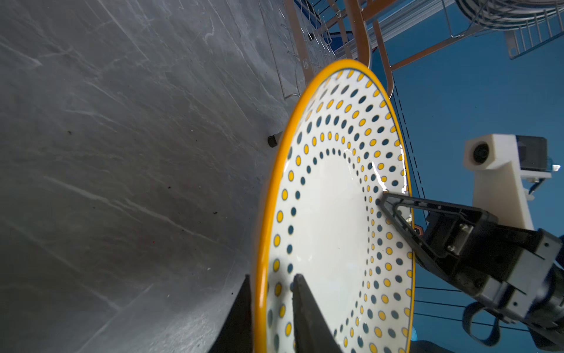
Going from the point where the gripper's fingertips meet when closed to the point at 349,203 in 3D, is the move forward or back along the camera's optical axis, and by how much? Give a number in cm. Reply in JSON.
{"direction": "forward", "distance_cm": 7.7}

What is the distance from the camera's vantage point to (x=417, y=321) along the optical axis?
0.608 m

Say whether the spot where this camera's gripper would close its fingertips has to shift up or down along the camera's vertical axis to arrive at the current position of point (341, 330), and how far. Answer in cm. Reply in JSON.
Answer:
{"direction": "down", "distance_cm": 6.1}

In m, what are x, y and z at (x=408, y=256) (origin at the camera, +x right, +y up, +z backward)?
(0.128, -0.075, -0.190)

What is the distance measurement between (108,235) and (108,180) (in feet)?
0.114

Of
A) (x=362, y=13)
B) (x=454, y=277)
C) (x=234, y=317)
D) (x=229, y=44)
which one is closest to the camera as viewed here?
(x=234, y=317)

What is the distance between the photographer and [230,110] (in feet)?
0.787

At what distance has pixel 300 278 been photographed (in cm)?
9.0

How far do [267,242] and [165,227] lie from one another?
0.127 metres

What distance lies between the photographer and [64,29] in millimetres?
133

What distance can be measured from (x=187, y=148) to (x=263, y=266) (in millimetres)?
153

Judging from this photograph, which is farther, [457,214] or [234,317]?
[457,214]

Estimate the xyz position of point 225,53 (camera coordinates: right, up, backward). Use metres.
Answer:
(-0.065, 0.144, -0.253)

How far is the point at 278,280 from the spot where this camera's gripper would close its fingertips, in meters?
0.003

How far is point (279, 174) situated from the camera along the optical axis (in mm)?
72

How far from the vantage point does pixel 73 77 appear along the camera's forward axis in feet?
0.431

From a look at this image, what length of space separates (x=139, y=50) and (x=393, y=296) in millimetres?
307

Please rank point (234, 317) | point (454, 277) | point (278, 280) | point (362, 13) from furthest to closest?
point (362, 13)
point (454, 277)
point (278, 280)
point (234, 317)

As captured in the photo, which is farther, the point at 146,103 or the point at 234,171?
the point at 234,171

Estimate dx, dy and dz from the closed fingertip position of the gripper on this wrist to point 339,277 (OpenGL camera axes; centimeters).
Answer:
(4.8, -2.4, -5.4)

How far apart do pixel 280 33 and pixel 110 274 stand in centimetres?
43.3

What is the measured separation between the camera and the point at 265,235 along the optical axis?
0.217ft

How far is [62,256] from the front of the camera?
11.2 cm

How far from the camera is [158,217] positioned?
0.509 feet

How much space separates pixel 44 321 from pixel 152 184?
3.44 inches

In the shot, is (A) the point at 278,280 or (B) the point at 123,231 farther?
(B) the point at 123,231

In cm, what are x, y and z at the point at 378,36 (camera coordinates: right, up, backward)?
(22.7, 28.4, -43.6)
